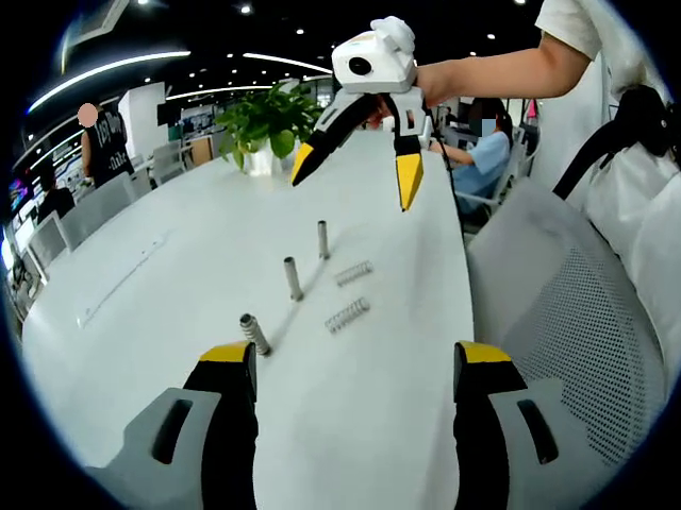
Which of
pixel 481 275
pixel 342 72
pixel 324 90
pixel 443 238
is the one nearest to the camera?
pixel 342 72

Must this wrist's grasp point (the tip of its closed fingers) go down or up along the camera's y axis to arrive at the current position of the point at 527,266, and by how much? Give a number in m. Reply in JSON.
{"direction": "up", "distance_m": 0.039}

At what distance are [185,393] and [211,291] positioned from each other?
253 mm

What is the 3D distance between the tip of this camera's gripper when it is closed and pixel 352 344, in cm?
10.8

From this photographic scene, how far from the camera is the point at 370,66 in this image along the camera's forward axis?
0.16 meters

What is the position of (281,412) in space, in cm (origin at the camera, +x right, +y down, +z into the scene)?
(-6.0, 14.3, 15.4)

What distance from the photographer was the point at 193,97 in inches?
148.36

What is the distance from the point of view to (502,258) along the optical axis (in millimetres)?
258

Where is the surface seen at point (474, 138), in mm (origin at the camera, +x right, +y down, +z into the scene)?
(1486, -1337, 2164)

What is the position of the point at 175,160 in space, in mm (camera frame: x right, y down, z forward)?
(-2348, -1202, 2179)

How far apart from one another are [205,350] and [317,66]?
6.42m

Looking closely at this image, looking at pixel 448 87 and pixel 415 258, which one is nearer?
pixel 448 87

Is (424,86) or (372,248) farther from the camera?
(372,248)

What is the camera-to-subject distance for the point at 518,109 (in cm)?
271.1

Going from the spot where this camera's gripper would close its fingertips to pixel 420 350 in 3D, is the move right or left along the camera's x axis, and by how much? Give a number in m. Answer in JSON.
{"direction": "right", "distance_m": 0.069}

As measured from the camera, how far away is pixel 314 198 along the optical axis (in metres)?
0.51

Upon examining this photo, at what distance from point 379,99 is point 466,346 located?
254 mm

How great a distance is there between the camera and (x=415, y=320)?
0.24 metres

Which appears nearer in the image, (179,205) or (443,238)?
(443,238)

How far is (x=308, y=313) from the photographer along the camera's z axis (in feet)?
0.81

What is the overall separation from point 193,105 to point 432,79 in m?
6.66

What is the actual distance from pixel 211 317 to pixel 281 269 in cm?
12.1

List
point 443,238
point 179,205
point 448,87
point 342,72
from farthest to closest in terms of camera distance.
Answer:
point 179,205
point 443,238
point 448,87
point 342,72

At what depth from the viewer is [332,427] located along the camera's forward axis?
146mm

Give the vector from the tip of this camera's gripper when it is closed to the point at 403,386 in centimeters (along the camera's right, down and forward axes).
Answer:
(4.6, 6.7, 6.1)

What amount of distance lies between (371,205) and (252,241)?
0.835 ft

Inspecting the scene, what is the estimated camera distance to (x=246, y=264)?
31.8cm
